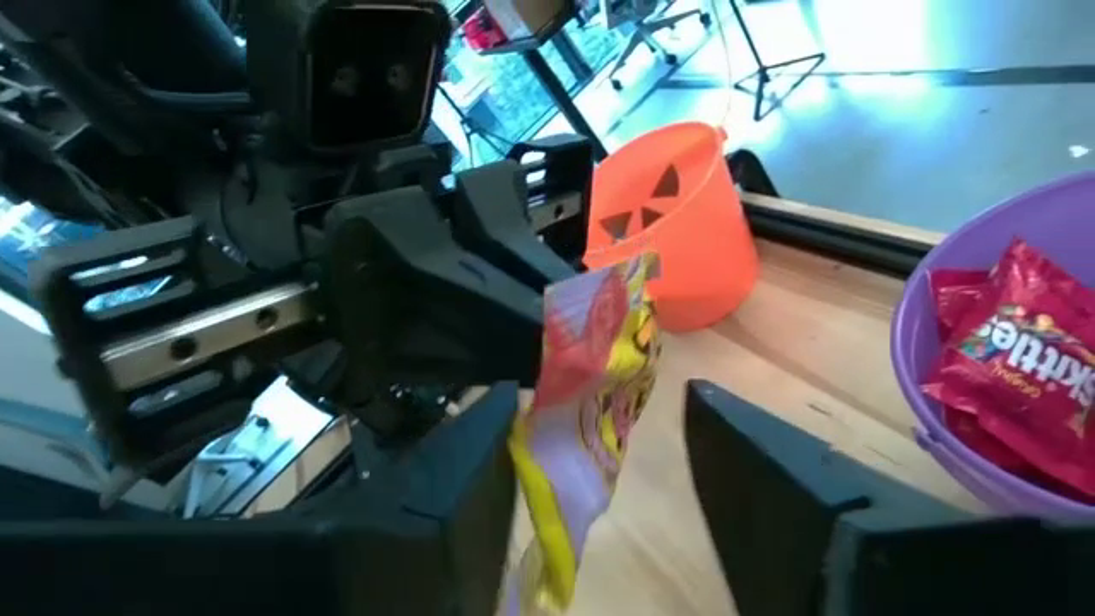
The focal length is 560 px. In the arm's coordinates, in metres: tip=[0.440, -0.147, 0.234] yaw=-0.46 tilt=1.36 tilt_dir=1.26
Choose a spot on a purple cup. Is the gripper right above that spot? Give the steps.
Purple cup: pixel (1047, 214)
Going straight down, the gripper lands at: (612, 403)
Gap right in the picture ≈ 0.142 m
Gap up in the picture ≈ 0.126 m
Picture right, in the arm's axes = (cos(yaw), sin(yaw)) = (cos(-0.46), sin(-0.46)) = (0.896, -0.444)
Picture up, in the arm's axes = (-sin(yaw), cos(yaw)) = (0.444, 0.896)
Move = gap right × picture right + gap up × picture up = 0.142 × (0.896, -0.444) + 0.126 × (0.444, 0.896) = (0.183, 0.050) m
Target = tip + move = (0.440, -0.147) + (0.183, 0.050) = (0.623, -0.097) m
Length of the move = √(0.183² + 0.050²) = 0.190 m
Lined up (within 0.02 m)? 0.190 ≥ 0.02, so no
